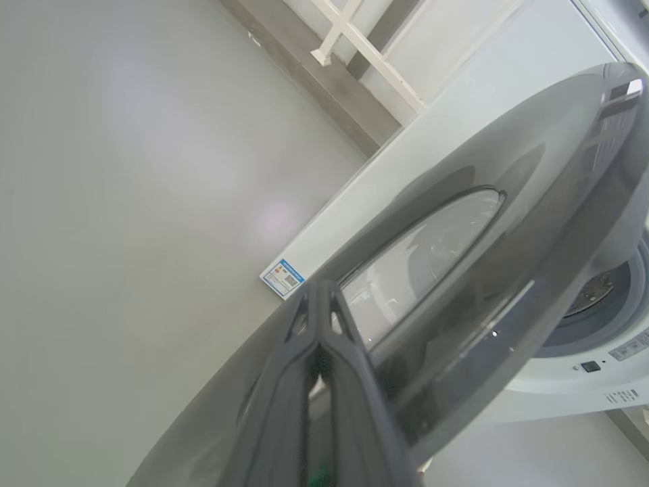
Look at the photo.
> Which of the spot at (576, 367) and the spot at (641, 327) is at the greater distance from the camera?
The spot at (576, 367).
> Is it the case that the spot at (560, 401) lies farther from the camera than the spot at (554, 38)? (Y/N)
Y.
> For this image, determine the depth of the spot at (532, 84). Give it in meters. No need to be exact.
0.34 metres.
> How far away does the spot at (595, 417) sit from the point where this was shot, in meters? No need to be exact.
1.48 metres.
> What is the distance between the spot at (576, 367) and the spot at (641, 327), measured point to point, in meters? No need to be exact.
0.13 metres.
